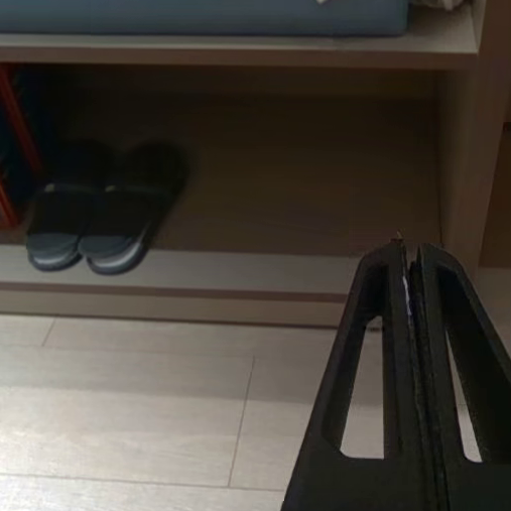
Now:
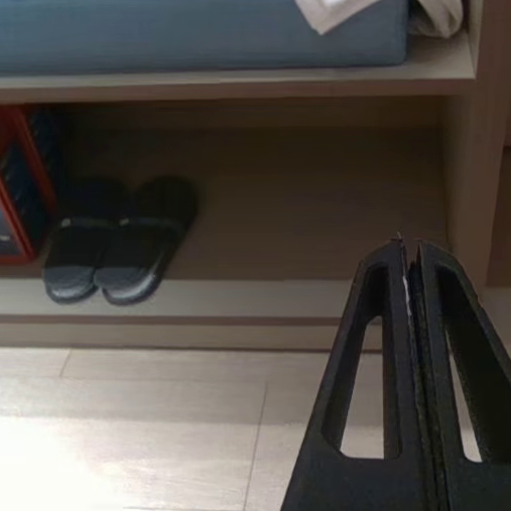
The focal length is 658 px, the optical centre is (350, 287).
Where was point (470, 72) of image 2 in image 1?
[472, 46]
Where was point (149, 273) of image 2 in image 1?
[136, 243]
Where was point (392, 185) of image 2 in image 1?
[386, 160]
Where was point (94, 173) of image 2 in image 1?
[80, 137]
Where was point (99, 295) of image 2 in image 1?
[83, 264]
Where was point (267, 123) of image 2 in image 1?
[259, 91]
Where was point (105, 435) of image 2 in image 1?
[88, 407]
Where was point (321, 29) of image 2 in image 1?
out of view
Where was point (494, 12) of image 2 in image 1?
out of view
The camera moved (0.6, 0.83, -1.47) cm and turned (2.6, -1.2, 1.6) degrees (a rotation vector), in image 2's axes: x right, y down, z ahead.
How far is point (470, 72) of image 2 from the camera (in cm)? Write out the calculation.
In image 1: (472, 46)
Lens distortion: small
With the camera's turn undone = (472, 46) rotated by (-2.6, 1.2, -1.6) degrees = (478, 75)
Parallax in x = 478 − 470 = 8 px, too small to triangulate
Depth ≈ 66.6 cm
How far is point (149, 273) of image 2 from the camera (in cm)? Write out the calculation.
In image 1: (136, 243)
Lens distortion: small
With the camera's turn undone = (136, 243) rotated by (-2.6, 1.2, -1.6) degrees = (151, 279)
Parallax in y = 279 − 273 = 6 px, too small to triangulate
Depth ≈ 95.4 cm
